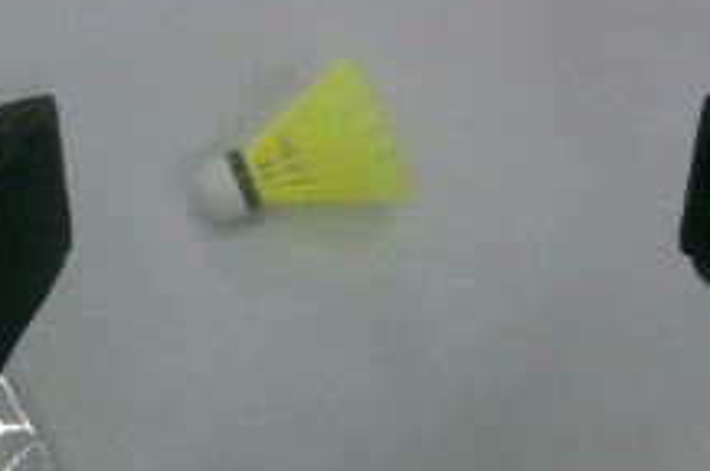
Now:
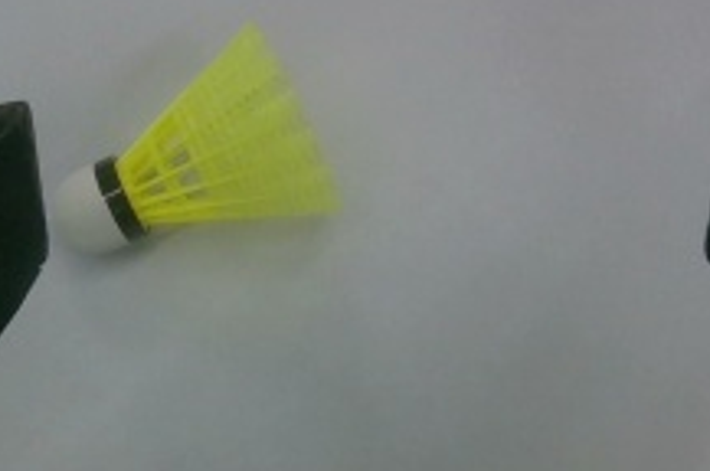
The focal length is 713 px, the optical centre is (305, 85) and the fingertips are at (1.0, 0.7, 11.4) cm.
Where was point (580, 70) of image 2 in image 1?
[597, 96]
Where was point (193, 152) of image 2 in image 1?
[301, 149]
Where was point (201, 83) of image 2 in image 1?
[307, 98]
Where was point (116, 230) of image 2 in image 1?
[241, 203]
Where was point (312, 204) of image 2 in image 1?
[388, 190]
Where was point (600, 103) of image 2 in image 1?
[612, 122]
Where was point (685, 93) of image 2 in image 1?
[680, 117]
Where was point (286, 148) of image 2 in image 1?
[371, 150]
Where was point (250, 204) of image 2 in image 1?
[341, 189]
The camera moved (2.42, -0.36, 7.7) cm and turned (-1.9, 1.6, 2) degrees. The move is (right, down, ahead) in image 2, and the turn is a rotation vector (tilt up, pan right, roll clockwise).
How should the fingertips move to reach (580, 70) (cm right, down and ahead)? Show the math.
Same point in image 1: (597, 96)
Lens distortion: small, but the point shifts too little to triangulate reliably
Estimated depth ≈ 30.4 cm
Right of the camera = (x - centre x) · depth / focal length = (580 - 305) · 30.4 / 713 = 11.7 cm
Down from the camera = (y - centre y) · depth / focal length = (70 - 85) · 30.4 / 713 = -0.6 cm
From the fingertips = (right, down, depth) - fingertips = (11.7, -0.6, 30.4) - (1.0, 0.7, 11.4) = (10.7, -1.3, 19.0) cm
Between the fingers? no
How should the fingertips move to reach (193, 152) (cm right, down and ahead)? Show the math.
Same point in image 1: (301, 149)
Lens distortion: small
With the camera's turn undone = (301, 149) rotated by (1.9, -1.6, -2) degrees = (283, 126)
Disparity in x = 283 - 193 = 90 px
Pixels from centre = 283 - 305 = -22 px
Depth = (focal length · move right - pixels from centre · move ahead) / disparity = (713 · 2.42 - (-22) · 7.7) / 90 = (1725.46 - (-169.4)) / 90 = 1894.86 / 90 = 21.1 cm
Right of the camera = (x - centre x) · depth / focal length = (193 - 305) · 21.1 / 713 = -3.3 cm
Down from the camera = (y - centre y) · depth / focal length = (152 - 85) · 21.1 / 713 = 2.0 cm
From the fingertips = (right, down, depth) - fingertips = (-3.3, 2.0, 21.1) - (1.0, 0.7, 11.4) = (-4.3, 1.3, 9.7) cm
Between the fingers? no
